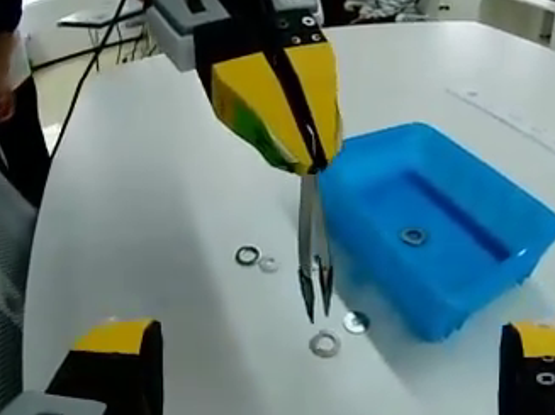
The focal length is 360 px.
Query: Of point [542, 402] and point [306, 392], is the latter farther from the camera? Write 1 for yes and 0 for no.
Result: 1
Query: In this picture, how far from the camera is point [364, 46]?
Result: around 684 mm
Query: camera to point [425, 410] distance pls
Result: around 164 mm
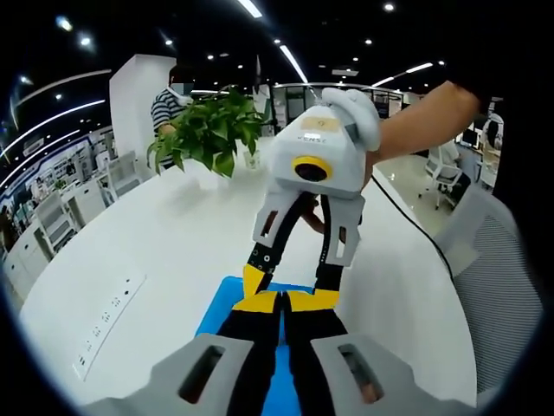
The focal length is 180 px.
Query: Of point [386, 108] and point [236, 206], is the latter farther from the camera? Write 1 for yes and 0 for no.
Result: 0
Query: In this picture, how far from the camera is point [282, 224]?
Result: around 168 mm
Query: camera to point [171, 93] distance pls
Result: around 984 mm
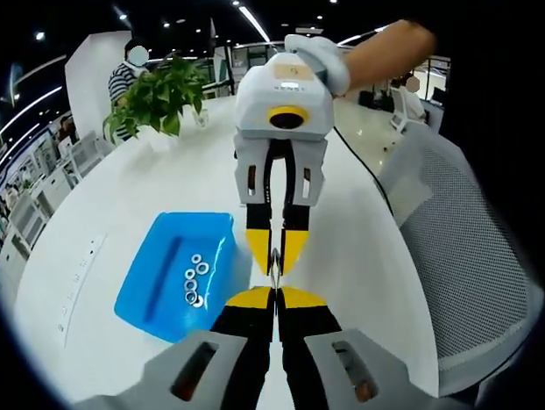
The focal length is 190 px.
Query: Of point [405, 93] and point [260, 276], is the latter farther from the camera? Write 1 for yes and 0 for no.
Result: 0
Query: In this picture, how far from the camera is point [397, 255]?
Result: around 221 mm
Query: camera to point [140, 172] distance pls
Result: around 473 mm
